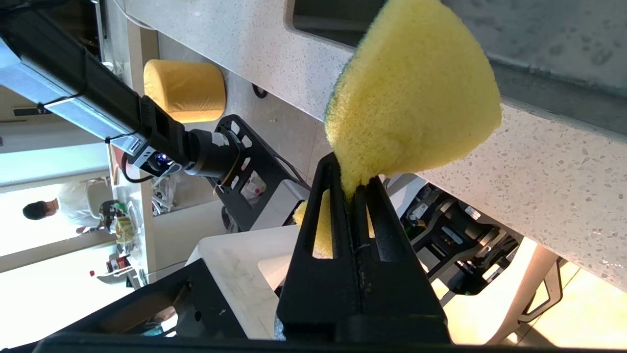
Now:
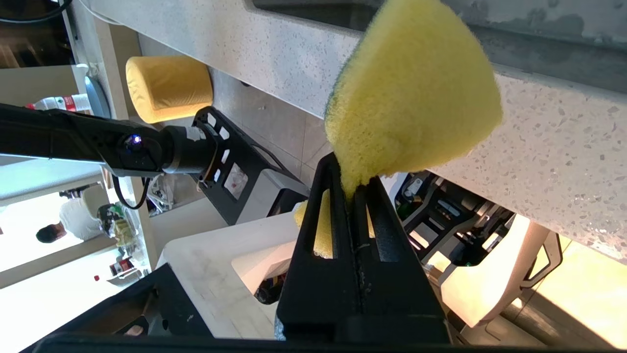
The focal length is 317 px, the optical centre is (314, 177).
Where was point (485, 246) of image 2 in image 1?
[485, 276]
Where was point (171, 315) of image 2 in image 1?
[204, 307]
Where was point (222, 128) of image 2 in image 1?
[245, 137]
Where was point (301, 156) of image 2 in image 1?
[307, 171]
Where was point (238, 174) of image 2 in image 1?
[257, 182]
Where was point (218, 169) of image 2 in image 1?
[237, 176]
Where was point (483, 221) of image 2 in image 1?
[484, 252]
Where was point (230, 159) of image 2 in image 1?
[250, 167]
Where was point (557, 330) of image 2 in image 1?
out of view
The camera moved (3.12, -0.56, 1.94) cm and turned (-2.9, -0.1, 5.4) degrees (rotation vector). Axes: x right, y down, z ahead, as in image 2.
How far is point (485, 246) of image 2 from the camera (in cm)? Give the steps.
Same point in image 1: (485, 276)
Lens distortion: small
Corrected for the turn = (485, 276) rotated by (2.9, 0.1, -5.4) degrees = (491, 243)
Parallax in x = 491 - 485 = 6 px, too small to triangulate
Depth ~ 97.2 cm
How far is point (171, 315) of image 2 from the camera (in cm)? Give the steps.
Same point in image 1: (204, 307)
Lens distortion: small
Corrected for the turn = (204, 307) rotated by (2.9, 0.1, -5.4) degrees = (219, 298)
Parallax in x = 219 - 171 = 48 px
Pixels from centre = 219 - 314 = -95 px
Depth = (focal length * move right - pixels from centre * move ahead) / parallax = (317 * 3.12 - (-95) * 1.94) / 48 = (989.04 - (-184.3)) / 48 = 1173.34 / 48 = 24.4 cm
